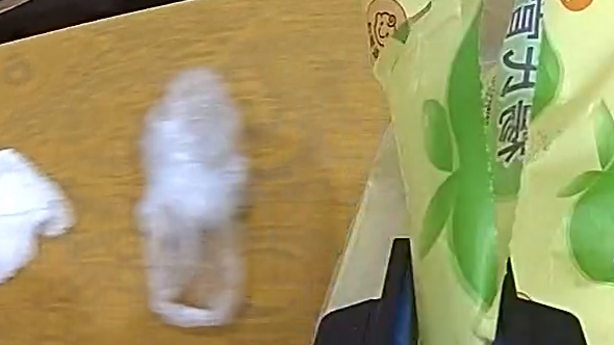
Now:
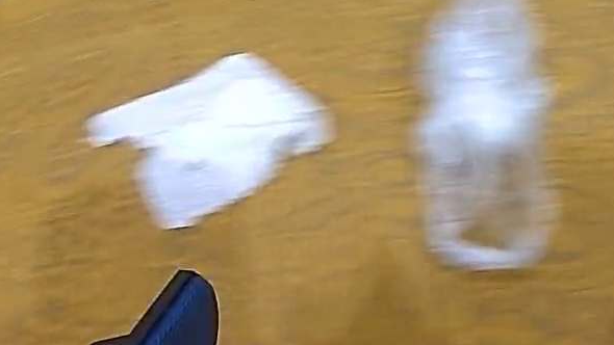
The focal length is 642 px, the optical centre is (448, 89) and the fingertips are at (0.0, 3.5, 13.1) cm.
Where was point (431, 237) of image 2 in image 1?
[153, 302]
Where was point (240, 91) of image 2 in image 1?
[4, 185]
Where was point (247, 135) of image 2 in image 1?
[10, 223]
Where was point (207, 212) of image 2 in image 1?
out of view
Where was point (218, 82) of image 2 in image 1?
out of view
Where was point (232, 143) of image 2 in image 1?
out of view
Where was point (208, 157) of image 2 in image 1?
out of view
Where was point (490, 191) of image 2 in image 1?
[194, 261]
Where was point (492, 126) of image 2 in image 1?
[193, 204]
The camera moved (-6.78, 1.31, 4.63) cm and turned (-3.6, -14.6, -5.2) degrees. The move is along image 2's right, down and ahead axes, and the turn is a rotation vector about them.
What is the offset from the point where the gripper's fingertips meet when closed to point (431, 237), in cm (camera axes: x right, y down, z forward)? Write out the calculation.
Same point in image 1: (153, 302)
Lens distortion: too large to triangulate
Depth ≈ 26.8 cm
Right of the camera = (x − centre x) × depth / focal length = (431 − 448) × 26.8 / 642 = -0.7 cm
Down from the camera = (y − centre y) × depth / focal length = (237 − 89) × 26.8 / 642 = 6.2 cm
Offset = (right, down, depth) − fingertips = (-0.7, 6.2, 26.8) − (0.0, 3.5, 13.1) = (-0.7, 2.7, 13.7) cm
Would the fingertips close on that exact spot? no
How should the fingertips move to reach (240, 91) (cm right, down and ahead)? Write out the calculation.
Same point in image 1: (4, 185)
Lens distortion: too large to triangulate
Depth ≈ 30.4 cm
Right of the camera ≈ -10.2 cm
Down from the camera ≈ 0.1 cm
Offset = (right, down, depth) − fingertips = (-10.2, 0.1, 30.4) − (0.0, 3.5, 13.1) = (-10.2, -3.4, 17.3) cm
Would the fingertips close on that exact spot? no
